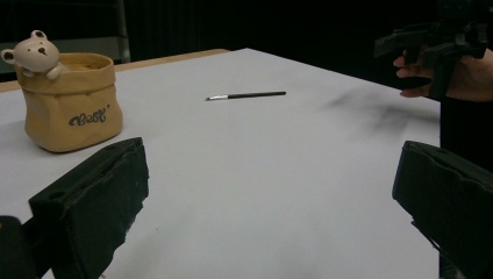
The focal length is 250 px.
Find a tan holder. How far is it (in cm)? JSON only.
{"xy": [74, 117], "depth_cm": 23.0}
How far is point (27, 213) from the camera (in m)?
0.180
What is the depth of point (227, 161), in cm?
26.5
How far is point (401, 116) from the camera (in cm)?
43.8
